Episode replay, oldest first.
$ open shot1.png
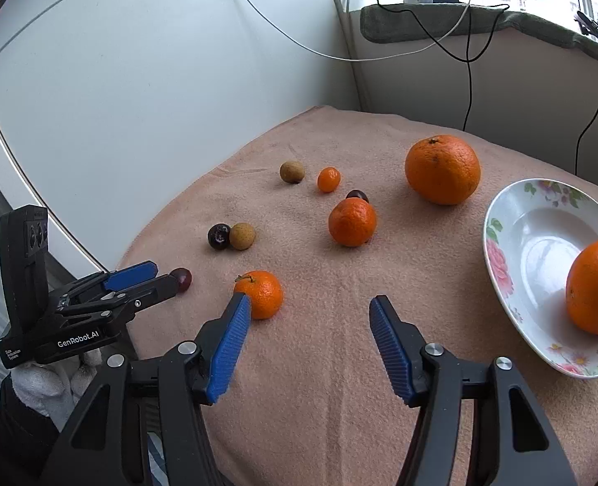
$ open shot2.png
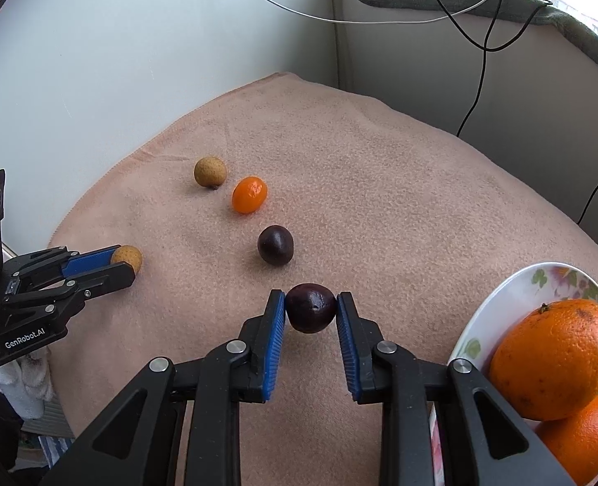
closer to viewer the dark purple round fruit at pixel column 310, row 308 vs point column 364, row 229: dark purple round fruit at pixel column 310, row 308
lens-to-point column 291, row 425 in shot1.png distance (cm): 12.9
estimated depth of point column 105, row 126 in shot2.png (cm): 21.1
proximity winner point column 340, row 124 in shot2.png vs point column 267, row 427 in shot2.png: point column 267, row 427 in shot2.png
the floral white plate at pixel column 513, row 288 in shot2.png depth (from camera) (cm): 10.0
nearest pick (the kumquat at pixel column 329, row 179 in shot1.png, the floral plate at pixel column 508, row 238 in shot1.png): floral plate
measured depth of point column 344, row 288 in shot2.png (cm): 14.8
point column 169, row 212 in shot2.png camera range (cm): 20.3
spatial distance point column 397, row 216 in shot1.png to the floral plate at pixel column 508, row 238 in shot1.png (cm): 10.4
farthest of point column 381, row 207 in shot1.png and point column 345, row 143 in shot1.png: point column 345, row 143 in shot1.png
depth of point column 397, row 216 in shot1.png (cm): 21.9
